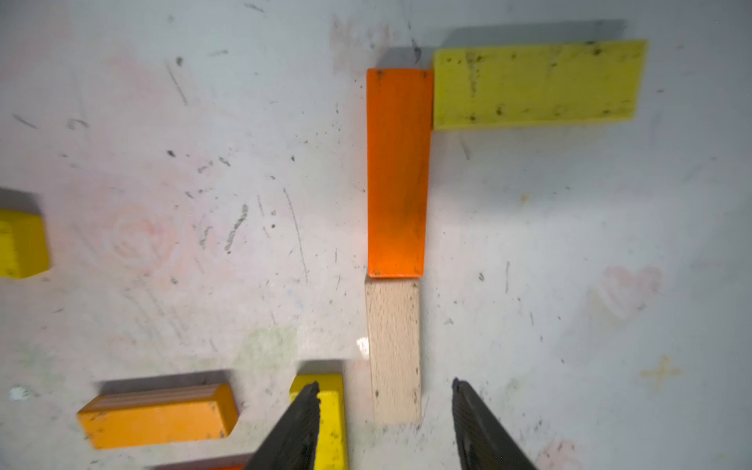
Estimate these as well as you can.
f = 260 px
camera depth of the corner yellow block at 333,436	16 cm.
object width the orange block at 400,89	3 cm.
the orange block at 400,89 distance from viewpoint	11 cm.
